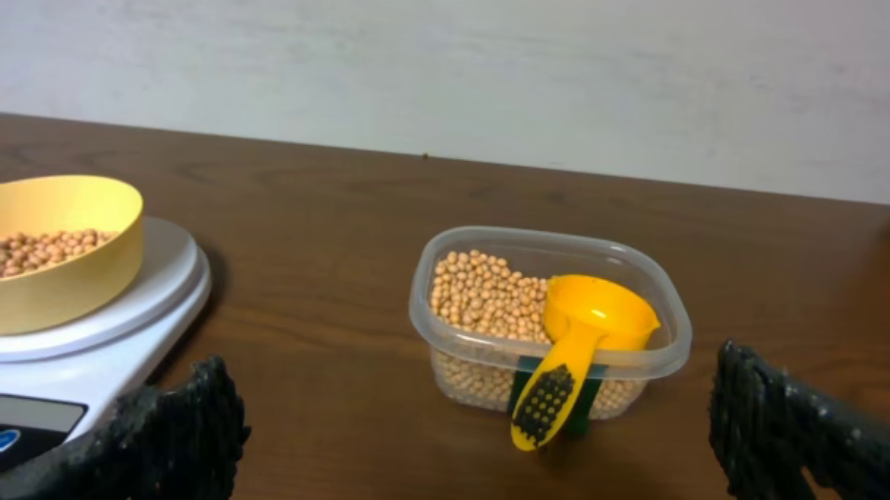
Which way should the end effector shift to line up with the scale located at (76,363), left or right? Reply in plain English.
That's left.
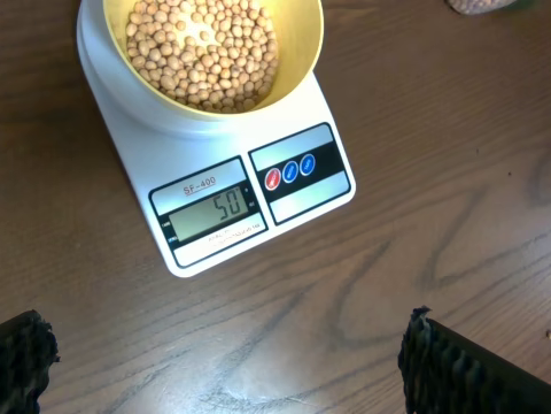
Which way should the end effector shift to line up with the pale yellow bowl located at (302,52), left or right? Reply in plain English.
That's right.
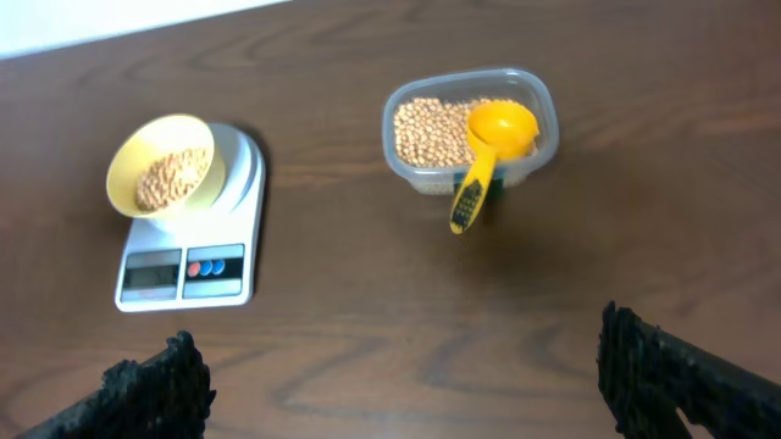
Which way should the end effector shift to line up with the yellow scoop located at (503,129), left or right? Reply in plain English.
That's right.
